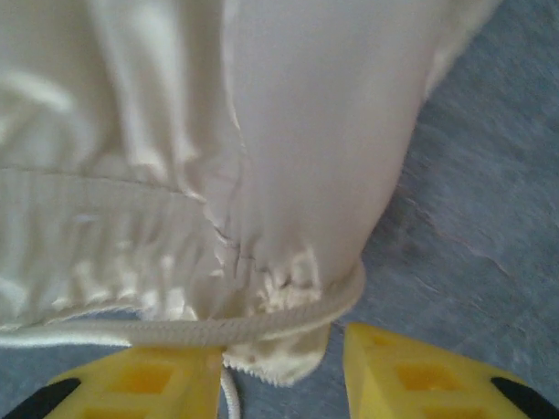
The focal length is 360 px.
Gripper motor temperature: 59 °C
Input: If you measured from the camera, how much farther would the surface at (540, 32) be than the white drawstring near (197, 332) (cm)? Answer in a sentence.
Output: Along the optical axis, the surface at (540, 32) is offset behind the white drawstring near (197, 332) by 2.5 centimeters.
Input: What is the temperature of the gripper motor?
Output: The gripper motor is at 59 °C.
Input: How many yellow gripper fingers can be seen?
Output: Two yellow fingers.
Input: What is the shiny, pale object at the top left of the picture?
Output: It is a piece of cream-coloured satin-like fabric with stitched seams, possibly a drawstring bag.
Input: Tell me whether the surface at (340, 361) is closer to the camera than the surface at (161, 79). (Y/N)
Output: N
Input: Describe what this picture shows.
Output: A shiny cream fabric item with a white cord lies on a dark grey surface, with a yellow gripper reaching in from the bottom edge.
